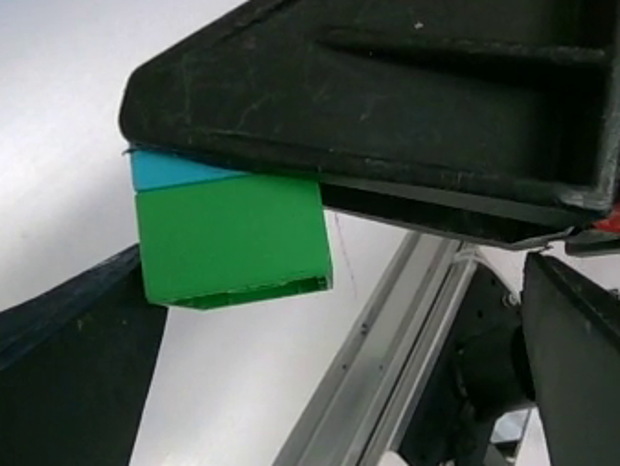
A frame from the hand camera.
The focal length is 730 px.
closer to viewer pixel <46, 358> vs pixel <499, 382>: Pixel <46, 358>
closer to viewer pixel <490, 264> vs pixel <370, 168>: Pixel <370, 168>
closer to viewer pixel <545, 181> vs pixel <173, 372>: Pixel <545, 181>
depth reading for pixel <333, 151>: 0.117 meters
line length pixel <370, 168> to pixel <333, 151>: 0.007 meters
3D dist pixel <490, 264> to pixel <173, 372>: 0.322 meters
